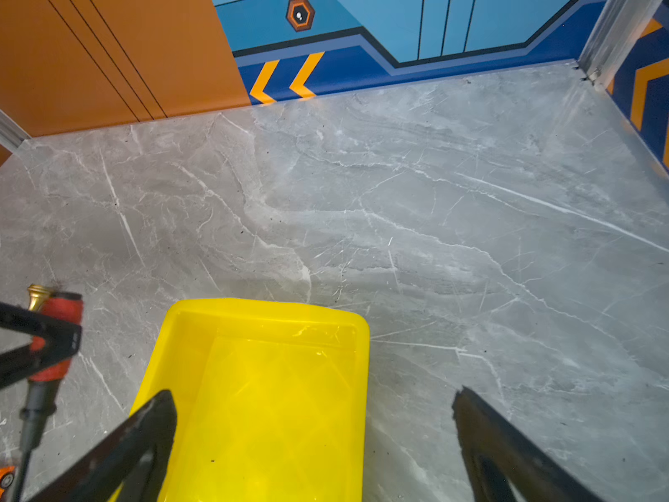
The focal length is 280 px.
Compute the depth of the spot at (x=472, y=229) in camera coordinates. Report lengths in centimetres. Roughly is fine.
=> Its depth is about 33 centimetres.
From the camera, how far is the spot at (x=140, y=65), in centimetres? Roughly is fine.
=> Roughly 51 centimetres from the viewpoint.
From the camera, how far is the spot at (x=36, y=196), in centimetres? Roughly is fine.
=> About 50 centimetres from the camera.
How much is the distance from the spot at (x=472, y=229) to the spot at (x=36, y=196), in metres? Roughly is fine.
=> The distance is about 0.75 metres.
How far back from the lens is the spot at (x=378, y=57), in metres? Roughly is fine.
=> Looks like 0.49 metres.
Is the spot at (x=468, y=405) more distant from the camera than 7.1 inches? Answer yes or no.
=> No.
